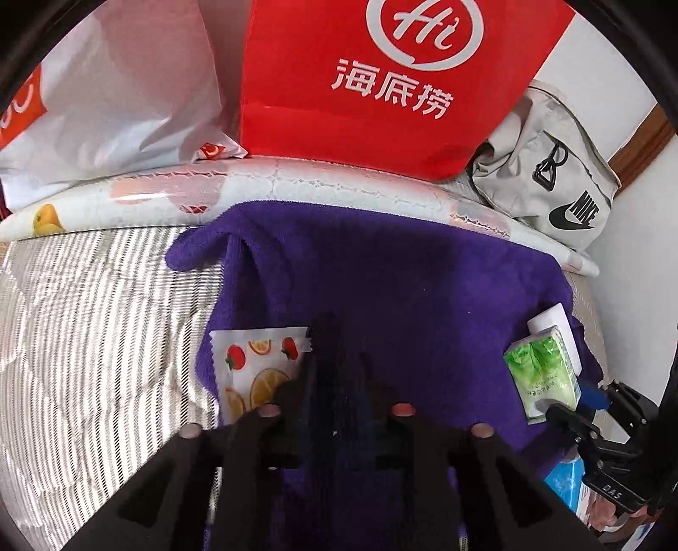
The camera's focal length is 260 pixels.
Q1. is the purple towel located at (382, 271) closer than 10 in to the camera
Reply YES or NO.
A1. YES.

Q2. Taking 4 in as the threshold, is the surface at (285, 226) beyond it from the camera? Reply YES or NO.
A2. YES.

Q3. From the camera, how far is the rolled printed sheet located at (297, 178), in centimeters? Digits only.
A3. 15.1

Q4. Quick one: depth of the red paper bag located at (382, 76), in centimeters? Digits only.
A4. 13.7

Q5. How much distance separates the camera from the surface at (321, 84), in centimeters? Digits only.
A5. 14.3

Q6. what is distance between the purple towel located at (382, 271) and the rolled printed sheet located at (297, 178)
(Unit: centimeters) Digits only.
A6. 8.4

